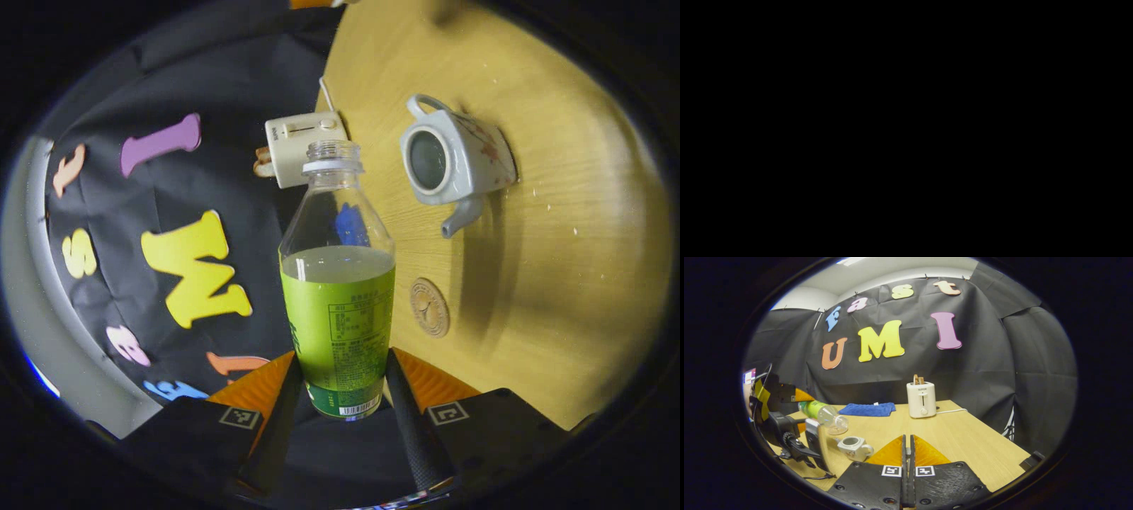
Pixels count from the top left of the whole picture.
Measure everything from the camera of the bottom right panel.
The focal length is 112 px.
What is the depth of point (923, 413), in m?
0.473
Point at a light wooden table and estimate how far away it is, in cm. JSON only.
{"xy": [964, 443], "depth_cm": 24.1}
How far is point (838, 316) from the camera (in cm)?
80.0
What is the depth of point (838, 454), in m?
0.205
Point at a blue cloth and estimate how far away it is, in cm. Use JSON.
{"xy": [868, 409], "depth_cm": 62.5}
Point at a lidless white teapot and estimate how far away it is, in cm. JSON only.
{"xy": [855, 447], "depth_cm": 18.2}
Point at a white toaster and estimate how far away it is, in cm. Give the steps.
Position in the image: (921, 399)
Edges: (908, 400), (935, 398)
Size in the image = √((935 − 908)² + (400 − 398)²) = 27 px
Actual size ≈ 12.0 cm
Distance from the camera = focal length × actual size / size in the image = 112 × 12.0 / 27 = 49.8 cm
